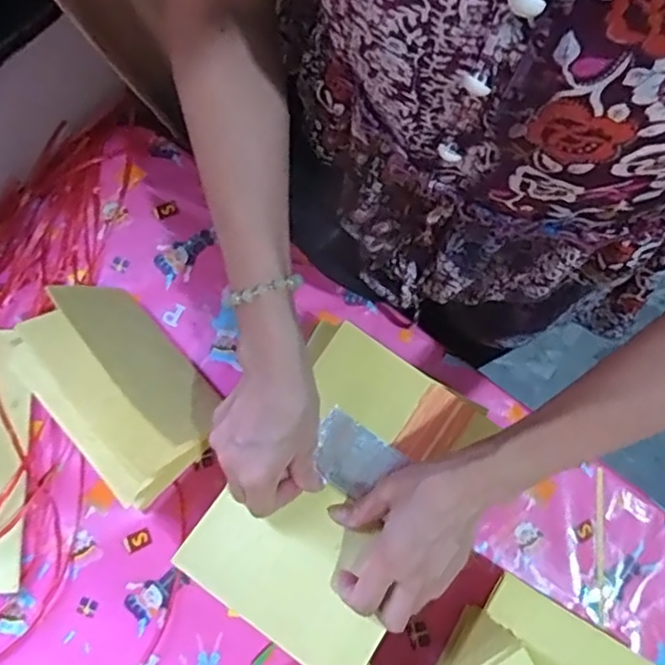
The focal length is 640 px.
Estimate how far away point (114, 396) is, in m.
0.501
